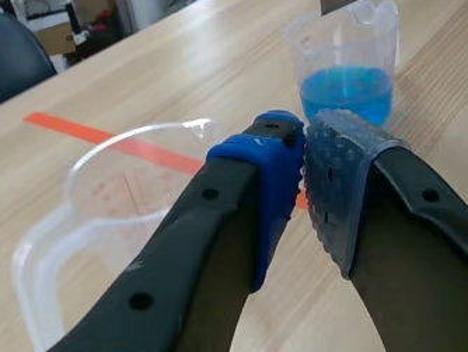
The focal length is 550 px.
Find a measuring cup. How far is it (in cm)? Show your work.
Position in the image: (345, 49)
Edges: (293, 62), (397, 62)
Apparent size = 397 - 293 = 104 px
Actual size ~ 8.2 cm
Depth = focal length * actual size / apparent size = 550 * 8.2 / 104 = 43.4 cm
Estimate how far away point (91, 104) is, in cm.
59.9
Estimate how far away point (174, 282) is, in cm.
7.0
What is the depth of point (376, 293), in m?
0.100
